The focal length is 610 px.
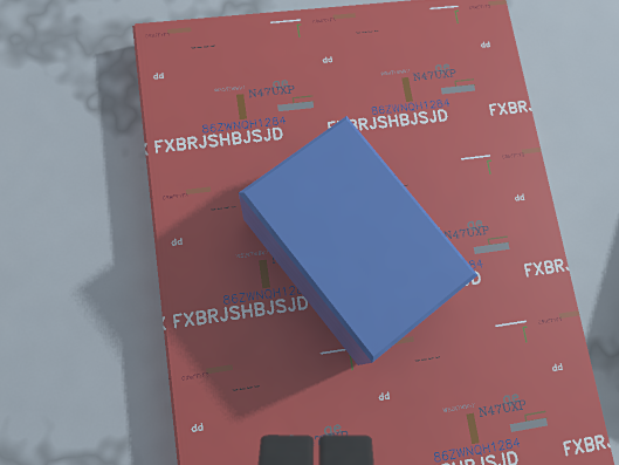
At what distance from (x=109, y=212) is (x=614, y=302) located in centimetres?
18.7

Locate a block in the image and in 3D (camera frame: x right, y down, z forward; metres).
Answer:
[353,241], at (0.013, 0.003, 0.174)

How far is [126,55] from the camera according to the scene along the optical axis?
233 mm

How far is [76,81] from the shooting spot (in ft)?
0.754

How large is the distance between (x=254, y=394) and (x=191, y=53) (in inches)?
4.74

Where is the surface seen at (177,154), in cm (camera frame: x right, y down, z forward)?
(-4.5, -2.7, 21.1)

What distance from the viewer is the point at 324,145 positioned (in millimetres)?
180

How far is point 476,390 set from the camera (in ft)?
0.649

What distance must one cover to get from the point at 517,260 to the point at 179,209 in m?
0.117

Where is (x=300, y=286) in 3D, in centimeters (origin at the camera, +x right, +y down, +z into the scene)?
(-0.3, 1.7, 19.3)

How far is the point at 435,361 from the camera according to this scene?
0.654 ft

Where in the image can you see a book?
[265,356]

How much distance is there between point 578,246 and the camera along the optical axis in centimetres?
22.5

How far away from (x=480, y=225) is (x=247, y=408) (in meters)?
0.100

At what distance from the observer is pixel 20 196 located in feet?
0.717

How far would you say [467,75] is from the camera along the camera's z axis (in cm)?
22.5
